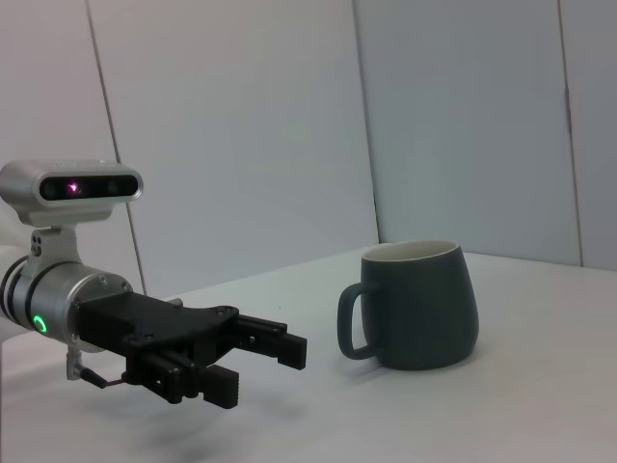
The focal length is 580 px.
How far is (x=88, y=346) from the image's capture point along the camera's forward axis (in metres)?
0.42

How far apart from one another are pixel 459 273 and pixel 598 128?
0.957ft

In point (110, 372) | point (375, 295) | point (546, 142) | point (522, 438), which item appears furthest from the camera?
point (546, 142)

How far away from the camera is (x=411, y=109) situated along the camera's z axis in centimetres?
88.4

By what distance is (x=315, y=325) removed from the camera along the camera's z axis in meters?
0.61

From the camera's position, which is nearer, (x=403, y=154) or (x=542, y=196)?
(x=542, y=196)

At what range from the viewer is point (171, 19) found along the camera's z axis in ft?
2.67

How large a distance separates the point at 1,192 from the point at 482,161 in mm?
584

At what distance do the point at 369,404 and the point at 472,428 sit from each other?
0.256 ft

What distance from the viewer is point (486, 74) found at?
2.454 feet

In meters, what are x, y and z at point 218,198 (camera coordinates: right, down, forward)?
(-0.144, -0.052, 0.870)

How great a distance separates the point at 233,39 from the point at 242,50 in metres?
0.02

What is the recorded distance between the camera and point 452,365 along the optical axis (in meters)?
0.46

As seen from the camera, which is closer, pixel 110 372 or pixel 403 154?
pixel 110 372

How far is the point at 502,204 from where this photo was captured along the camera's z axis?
77.0 cm

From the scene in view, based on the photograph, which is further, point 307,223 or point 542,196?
point 307,223

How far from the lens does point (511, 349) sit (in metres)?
0.47

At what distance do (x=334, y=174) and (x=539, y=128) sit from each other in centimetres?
35.6

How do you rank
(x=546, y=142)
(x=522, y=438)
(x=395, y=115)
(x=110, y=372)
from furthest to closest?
(x=395, y=115), (x=546, y=142), (x=110, y=372), (x=522, y=438)

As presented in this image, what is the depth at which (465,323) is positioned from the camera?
46.4 centimetres

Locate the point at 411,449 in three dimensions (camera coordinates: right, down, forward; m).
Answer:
(0.057, 0.128, 0.347)

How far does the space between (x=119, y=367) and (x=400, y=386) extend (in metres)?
0.29

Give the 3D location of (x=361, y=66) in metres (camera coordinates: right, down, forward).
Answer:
(0.076, -0.275, 0.966)
